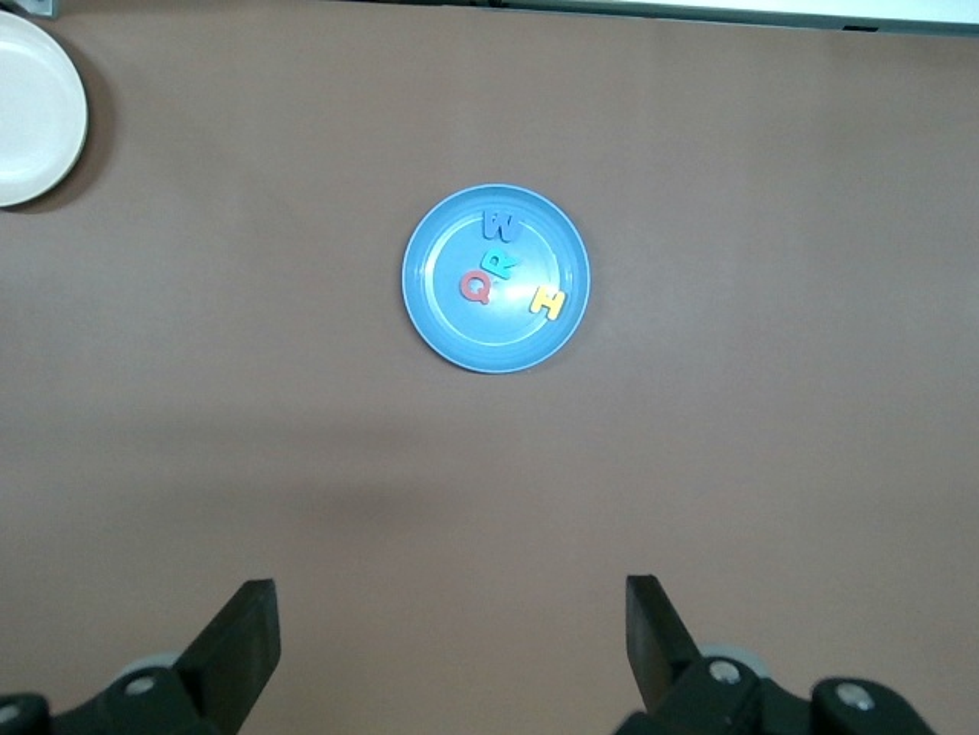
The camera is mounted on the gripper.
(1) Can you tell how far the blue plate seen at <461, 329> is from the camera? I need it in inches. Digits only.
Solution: 25.2
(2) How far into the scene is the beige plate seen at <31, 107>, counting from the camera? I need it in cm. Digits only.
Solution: 62.0
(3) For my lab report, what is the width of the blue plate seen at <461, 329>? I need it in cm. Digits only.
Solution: 20.0
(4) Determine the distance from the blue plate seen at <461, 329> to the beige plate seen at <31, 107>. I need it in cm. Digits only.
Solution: 51.0
